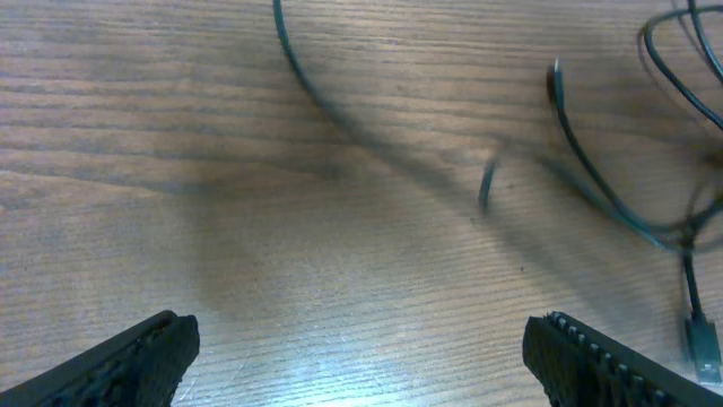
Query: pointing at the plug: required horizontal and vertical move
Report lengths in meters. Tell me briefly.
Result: Go 0.233 m to the right and 0.125 m down.
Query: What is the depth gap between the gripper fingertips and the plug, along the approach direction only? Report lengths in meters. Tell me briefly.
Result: 0.110 m or so.
